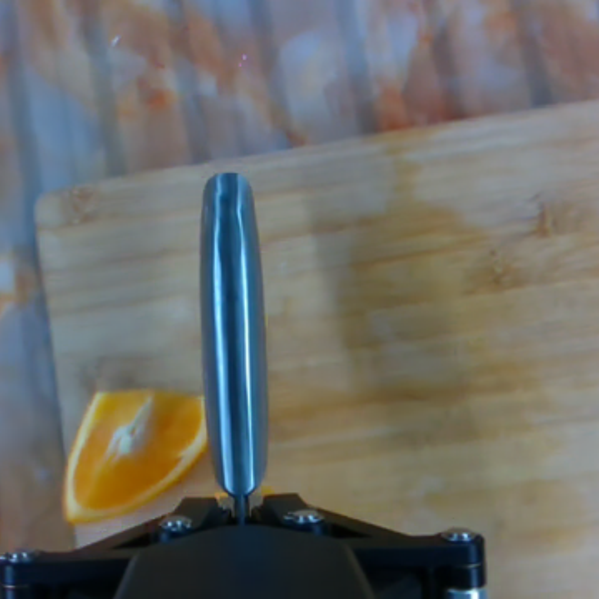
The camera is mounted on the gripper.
1. What is the depth value of the orange at [143, 438]?
1: 28.8 cm
2: 47.4 cm
1
2. How wide does the hand have to open to take the orange at [143, 438]?
1: 5.1 cm
2: 3.2 cm
1
3. What's the z-distance of the cutting board from the camera?
1: 31.7 cm
2: 62.5 cm
1
